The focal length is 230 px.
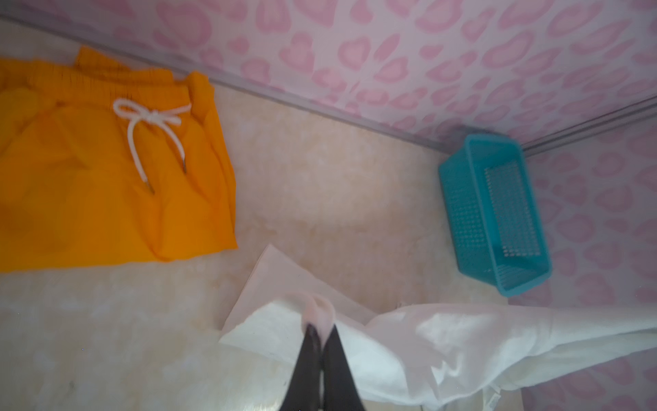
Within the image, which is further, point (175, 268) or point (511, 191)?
point (511, 191)

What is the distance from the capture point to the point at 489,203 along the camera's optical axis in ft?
2.301

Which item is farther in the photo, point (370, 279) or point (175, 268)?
point (370, 279)

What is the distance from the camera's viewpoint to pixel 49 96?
271 millimetres

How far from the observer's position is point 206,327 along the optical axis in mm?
336

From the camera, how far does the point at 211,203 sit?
0.334 metres

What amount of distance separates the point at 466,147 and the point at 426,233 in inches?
8.27

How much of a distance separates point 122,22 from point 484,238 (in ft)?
2.508

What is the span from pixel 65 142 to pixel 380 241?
1.669ft

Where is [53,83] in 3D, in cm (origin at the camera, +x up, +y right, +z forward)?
(13.6, -32.2, 27.5)

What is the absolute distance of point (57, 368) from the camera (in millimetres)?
265

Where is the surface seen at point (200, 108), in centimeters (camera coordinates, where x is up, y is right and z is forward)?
(14.0, -18.9, 35.7)

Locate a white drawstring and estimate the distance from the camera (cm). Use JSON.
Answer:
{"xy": [153, 118], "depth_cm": 30.0}

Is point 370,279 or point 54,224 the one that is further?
point 370,279

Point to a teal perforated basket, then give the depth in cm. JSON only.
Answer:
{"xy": [498, 217], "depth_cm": 69.0}

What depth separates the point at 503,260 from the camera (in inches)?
25.98

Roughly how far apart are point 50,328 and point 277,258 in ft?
0.912

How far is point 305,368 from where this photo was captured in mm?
69

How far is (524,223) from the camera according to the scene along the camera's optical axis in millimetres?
637
